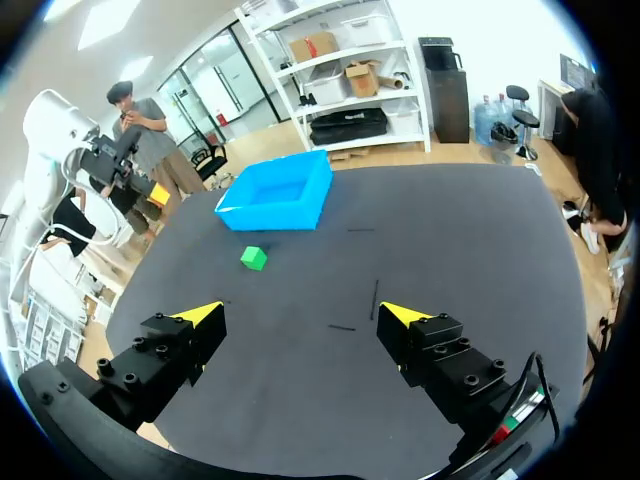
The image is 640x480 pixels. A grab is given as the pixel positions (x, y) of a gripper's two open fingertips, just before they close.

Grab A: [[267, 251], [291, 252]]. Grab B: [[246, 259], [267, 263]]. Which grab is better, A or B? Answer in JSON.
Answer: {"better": "B", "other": "finger_hits_object"}

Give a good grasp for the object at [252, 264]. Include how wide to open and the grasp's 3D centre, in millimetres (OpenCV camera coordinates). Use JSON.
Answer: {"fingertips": [[246, 279], [267, 244]], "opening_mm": 79, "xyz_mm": [-93, 51, 378]}

